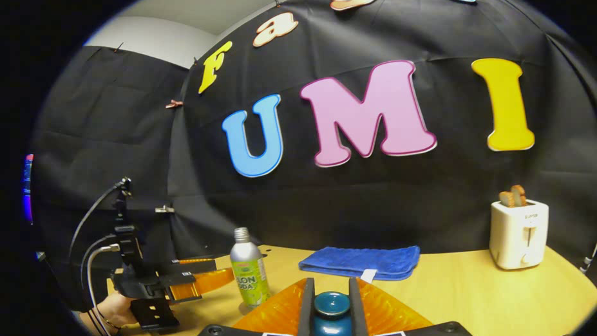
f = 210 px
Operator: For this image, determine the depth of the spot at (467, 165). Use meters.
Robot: 0.417
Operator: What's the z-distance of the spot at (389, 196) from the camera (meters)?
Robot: 0.567
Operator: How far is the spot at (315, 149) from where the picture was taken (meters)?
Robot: 0.699
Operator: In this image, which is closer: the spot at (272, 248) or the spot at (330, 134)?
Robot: spot at (330, 134)
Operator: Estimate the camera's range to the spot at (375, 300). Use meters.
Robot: 0.089
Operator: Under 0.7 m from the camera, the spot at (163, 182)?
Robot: no
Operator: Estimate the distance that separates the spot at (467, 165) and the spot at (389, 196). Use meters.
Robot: 0.260
